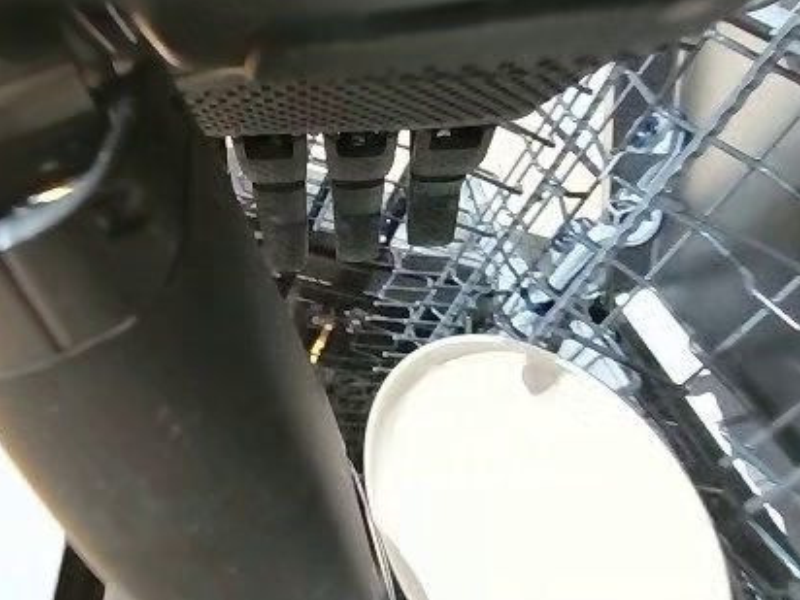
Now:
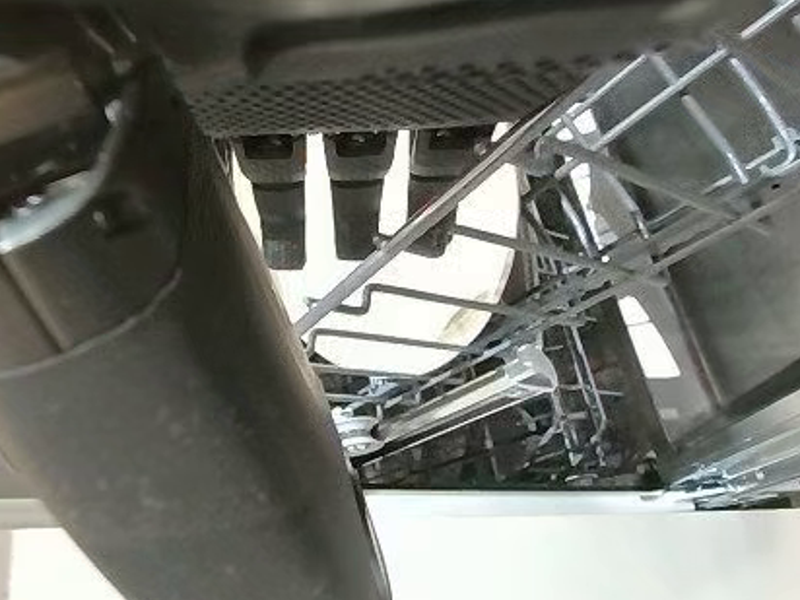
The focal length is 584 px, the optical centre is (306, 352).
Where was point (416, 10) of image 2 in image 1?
on the gripper
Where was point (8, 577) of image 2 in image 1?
out of view
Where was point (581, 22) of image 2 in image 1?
on the gripper
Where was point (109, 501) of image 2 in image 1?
on the gripper
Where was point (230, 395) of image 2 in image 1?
on the gripper
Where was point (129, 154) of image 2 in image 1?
on the gripper
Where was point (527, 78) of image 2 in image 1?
on the gripper
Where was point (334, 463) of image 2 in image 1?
on the gripper
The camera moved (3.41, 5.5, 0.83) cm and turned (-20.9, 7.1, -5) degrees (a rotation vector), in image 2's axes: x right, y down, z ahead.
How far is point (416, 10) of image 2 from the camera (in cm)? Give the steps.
Match in image 1: it moves with the camera, so can't triangulate
Estimated depth: about 4.8 cm
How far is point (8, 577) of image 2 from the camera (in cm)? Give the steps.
Match in image 1: out of view, so can't triangulate
Estimated depth: about 21.5 cm
